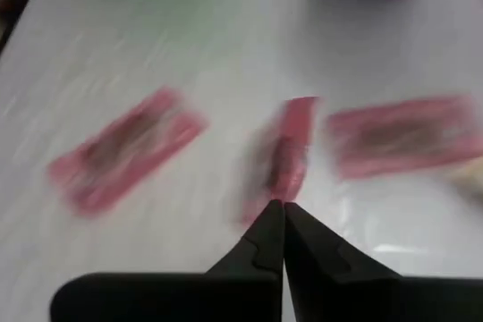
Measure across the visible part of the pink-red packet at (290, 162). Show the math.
Actual span ≈ 2.9 cm
Edges: (270, 155), (306, 168)
Apparent span = sqrt((306 - 270)^2 + (168 - 155)^2) = 38 px
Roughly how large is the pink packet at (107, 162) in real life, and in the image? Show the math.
Actual span ≈ 11.6 cm
Edges: (66, 196), (183, 101)
Apparent span = sqrt((183 - 66)^2 + (196 - 101)^2) = 151 px
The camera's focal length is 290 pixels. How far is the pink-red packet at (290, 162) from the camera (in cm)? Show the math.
Distance = focal length * actual span / apparent span = 290 * 2.9 / 38 = 22.1 cm
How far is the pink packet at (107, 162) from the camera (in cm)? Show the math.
Distance = focal length * actual span / apparent span = 290 * 11.6 / 151 = 22.3 cm
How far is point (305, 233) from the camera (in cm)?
7.8
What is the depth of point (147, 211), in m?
0.212
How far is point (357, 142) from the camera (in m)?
0.224
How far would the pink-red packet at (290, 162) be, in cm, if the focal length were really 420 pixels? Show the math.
Distance = focal length * actual span / apparent span = 420 * 2.9 / 38 = 32.1 cm
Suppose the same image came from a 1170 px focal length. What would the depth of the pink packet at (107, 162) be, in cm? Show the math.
Distance = focal length * actual span / apparent span = 1170 * 11.6 / 151 = 89.9 cm
